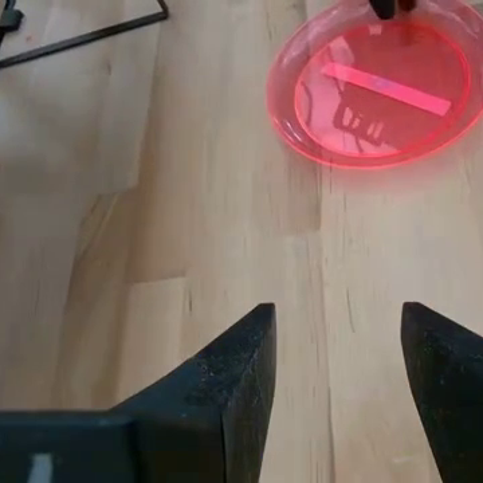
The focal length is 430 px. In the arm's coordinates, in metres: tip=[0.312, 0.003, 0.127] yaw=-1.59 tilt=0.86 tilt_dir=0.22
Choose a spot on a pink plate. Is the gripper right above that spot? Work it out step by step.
Pink plate: at (381, 86)
Spot straight below the gripper: (391, 393)
Offset right in the picture ≈ 0.012 m (measured parallel to the ground, though from here the point appears left of the landing spot)
Offset up in the picture ≈ 0.207 m
Picture right, in the arm's axes = (cos(yaw), sin(yaw)) = (cos(-1.59), sin(-1.59)) = (-0.019, -1.000)
Picture up, in the arm's axes = (-sin(yaw), cos(yaw)) = (1.000, -0.019)
Move = offset right × picture right + offset up × picture up = 0.012 × (-0.019, -1.000) + 0.207 × (1.000, -0.019) = (0.207, -0.016) m
Goal = tip + move = (0.312, 0.003) + (0.207, -0.016) = (0.519, -0.013) m
Distance to move = √(0.207² + (-0.016)²) = 0.208 m
Lined up (within 0.02 m)? 0.208 ≥ 0.02, so no
